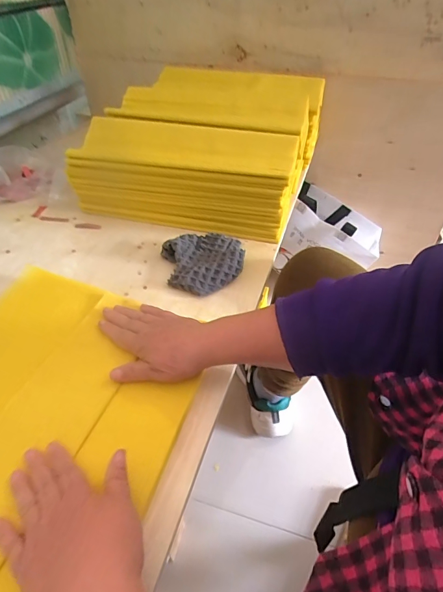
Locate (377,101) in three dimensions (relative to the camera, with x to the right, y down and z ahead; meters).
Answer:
(0.345, -0.430, 0.811)

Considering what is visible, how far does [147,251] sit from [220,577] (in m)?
0.562

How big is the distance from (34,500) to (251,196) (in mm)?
464

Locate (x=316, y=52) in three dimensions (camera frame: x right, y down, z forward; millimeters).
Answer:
(206, -527, 796)

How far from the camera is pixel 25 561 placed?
0.274m

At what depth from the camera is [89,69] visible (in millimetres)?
1014

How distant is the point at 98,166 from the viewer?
1.978ft

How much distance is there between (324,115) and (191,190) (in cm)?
49.0

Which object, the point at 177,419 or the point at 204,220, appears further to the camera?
the point at 204,220

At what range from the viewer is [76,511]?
28.3 centimetres

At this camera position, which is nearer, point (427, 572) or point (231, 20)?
point (427, 572)

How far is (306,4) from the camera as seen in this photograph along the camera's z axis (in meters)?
0.755

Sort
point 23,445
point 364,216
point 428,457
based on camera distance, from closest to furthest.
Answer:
1. point 428,457
2. point 23,445
3. point 364,216

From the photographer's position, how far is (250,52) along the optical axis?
84.4cm

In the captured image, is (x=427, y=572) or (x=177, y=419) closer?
(x=427, y=572)

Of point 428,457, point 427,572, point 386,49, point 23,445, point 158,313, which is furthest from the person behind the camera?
point 386,49

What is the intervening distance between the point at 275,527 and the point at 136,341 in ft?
1.604

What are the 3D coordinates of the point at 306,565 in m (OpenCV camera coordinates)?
(0.146, 0.462, 0.629)

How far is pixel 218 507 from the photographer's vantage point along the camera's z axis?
27.42 inches

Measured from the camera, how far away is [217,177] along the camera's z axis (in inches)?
21.85

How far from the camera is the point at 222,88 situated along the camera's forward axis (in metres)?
0.745

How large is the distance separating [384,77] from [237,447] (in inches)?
33.38

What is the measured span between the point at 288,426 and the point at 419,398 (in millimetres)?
485
